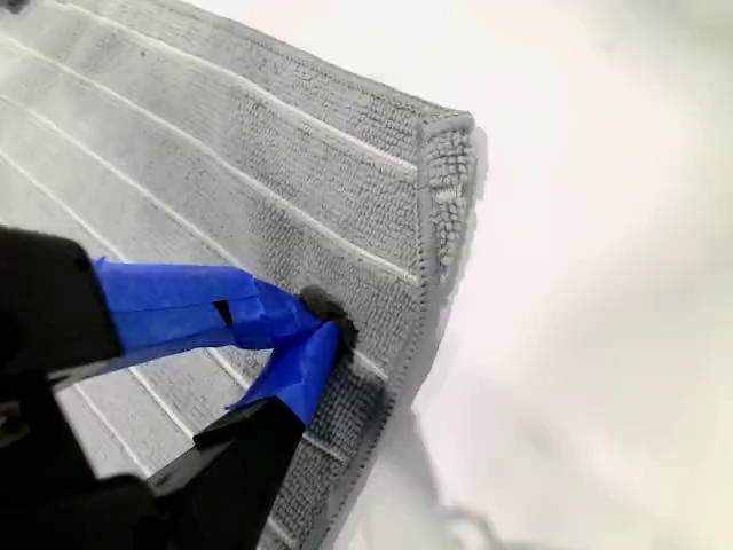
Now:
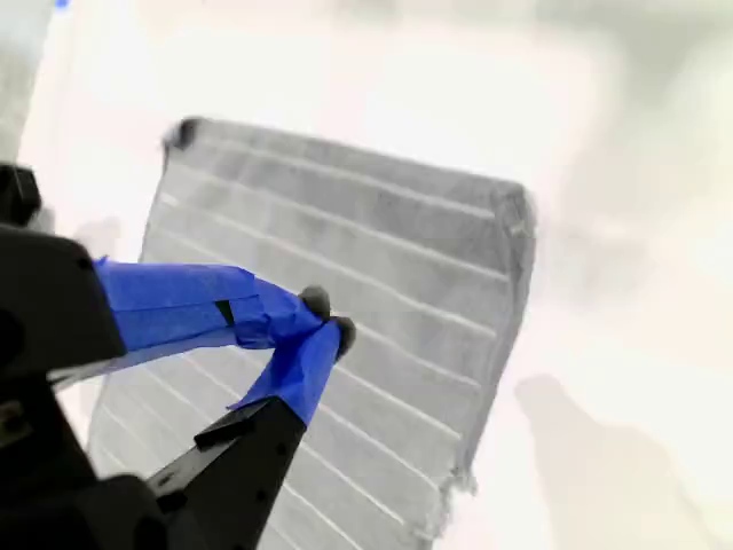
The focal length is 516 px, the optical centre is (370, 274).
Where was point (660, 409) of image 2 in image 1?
out of view
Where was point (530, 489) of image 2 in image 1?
out of view
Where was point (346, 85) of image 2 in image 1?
out of view
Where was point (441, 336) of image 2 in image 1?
hidden
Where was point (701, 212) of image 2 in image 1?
out of view
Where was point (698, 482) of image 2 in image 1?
out of view
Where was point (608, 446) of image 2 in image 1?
out of view
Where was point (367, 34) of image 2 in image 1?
out of view
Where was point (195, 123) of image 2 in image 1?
out of view
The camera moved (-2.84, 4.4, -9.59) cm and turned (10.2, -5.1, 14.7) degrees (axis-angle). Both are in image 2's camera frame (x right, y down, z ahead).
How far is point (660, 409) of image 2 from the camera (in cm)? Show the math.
In image 1: out of view, so can't triangulate
Depth ≈ 17.2 cm
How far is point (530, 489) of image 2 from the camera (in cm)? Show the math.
In image 1: out of view, so can't triangulate
Depth ≈ 19.5 cm
